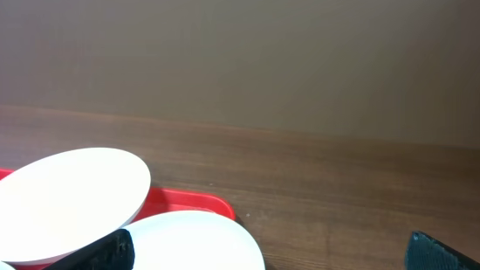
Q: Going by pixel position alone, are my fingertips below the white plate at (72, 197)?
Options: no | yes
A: yes
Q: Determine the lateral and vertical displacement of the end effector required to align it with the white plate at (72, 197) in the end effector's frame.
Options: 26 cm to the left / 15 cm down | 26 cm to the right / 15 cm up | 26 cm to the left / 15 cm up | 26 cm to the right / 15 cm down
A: 26 cm to the left / 15 cm down
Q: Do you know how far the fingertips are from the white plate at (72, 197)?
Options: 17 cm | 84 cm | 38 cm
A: 38 cm
